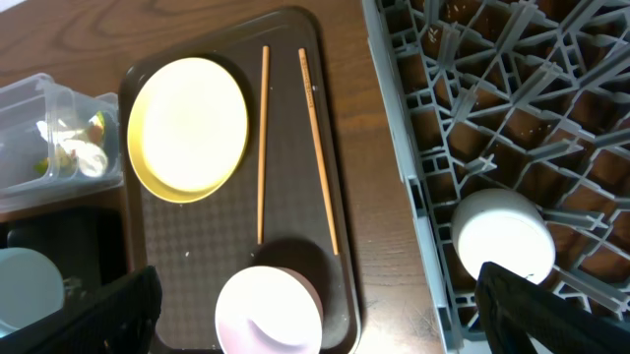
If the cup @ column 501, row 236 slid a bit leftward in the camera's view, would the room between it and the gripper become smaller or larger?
smaller
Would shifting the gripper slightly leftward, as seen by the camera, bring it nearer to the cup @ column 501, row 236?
no
